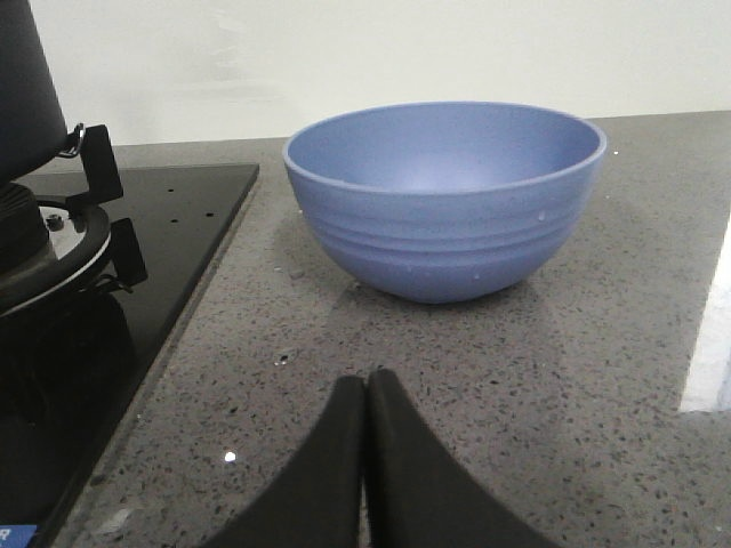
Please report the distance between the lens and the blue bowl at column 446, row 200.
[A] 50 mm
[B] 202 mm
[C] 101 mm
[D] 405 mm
B
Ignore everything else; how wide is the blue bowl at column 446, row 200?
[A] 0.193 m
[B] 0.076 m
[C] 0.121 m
C
